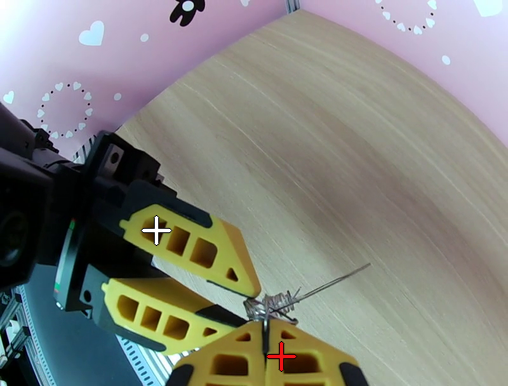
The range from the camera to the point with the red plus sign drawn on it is 67 millimetres.
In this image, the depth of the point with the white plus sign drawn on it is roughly 106 millimetres.
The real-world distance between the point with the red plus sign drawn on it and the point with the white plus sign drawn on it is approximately 72 millimetres.
